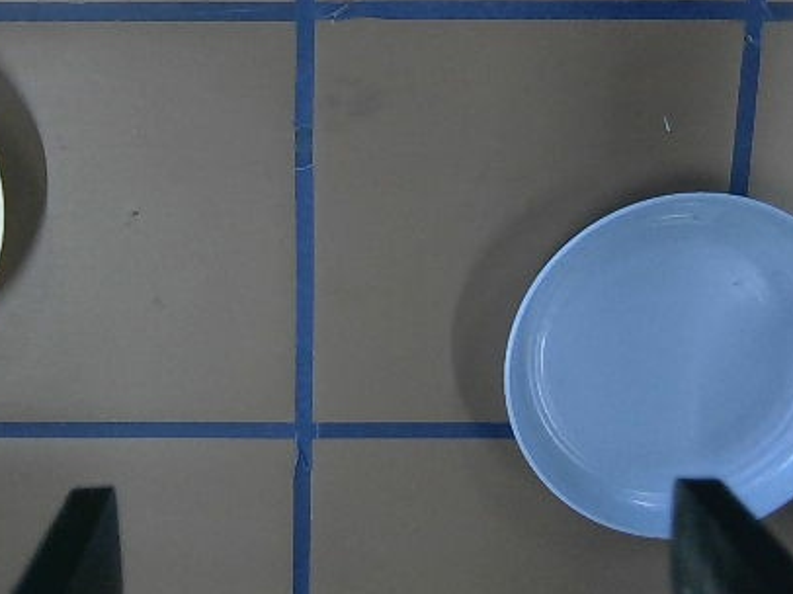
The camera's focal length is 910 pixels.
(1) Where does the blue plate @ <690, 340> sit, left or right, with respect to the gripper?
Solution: right
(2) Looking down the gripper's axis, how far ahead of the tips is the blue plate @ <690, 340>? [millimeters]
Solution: approx. 346 millimeters
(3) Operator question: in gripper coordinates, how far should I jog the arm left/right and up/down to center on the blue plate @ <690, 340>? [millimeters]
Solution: right 194 millimeters and down 74 millimeters
